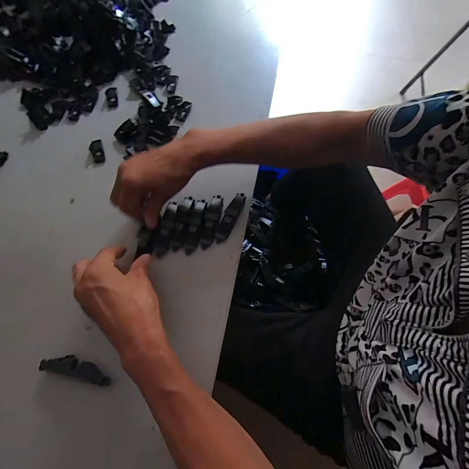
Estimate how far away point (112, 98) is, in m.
0.422
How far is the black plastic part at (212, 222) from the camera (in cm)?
34.3
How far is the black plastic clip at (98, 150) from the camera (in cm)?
38.7
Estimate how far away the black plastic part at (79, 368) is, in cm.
27.9
